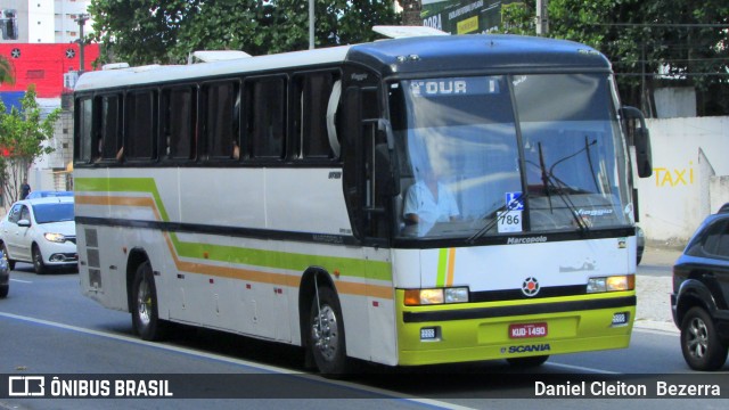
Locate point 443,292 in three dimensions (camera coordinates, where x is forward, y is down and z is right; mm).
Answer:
(10836, 742, 674)

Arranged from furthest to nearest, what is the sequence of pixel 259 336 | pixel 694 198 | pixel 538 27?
pixel 694 198 → pixel 538 27 → pixel 259 336

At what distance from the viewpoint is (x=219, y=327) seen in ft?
49.0

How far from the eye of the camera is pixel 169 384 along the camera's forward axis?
1267 cm

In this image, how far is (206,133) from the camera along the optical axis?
49.2ft

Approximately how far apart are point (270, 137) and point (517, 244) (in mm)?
3553

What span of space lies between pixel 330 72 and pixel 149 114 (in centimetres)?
497

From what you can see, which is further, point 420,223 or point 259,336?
point 259,336

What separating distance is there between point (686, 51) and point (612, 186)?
75.1 feet

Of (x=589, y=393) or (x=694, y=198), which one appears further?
(x=694, y=198)

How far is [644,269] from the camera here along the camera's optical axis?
26312 mm

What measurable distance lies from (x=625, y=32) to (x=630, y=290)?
22.7 metres

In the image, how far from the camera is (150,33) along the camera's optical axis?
41.3 m

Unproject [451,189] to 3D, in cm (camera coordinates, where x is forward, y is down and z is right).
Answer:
(1092, -13, 75)

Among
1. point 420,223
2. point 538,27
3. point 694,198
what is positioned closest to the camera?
point 420,223

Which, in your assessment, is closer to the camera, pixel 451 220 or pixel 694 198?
pixel 451 220

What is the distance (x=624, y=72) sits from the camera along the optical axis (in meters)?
33.8

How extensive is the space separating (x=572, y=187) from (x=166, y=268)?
21.6 feet

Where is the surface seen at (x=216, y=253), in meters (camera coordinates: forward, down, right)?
(14.75, 0.56, -1.71)

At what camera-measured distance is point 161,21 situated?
135ft

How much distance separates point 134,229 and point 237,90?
357cm

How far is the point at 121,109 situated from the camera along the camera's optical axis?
1759 centimetres

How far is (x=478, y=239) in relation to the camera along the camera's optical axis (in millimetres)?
10914
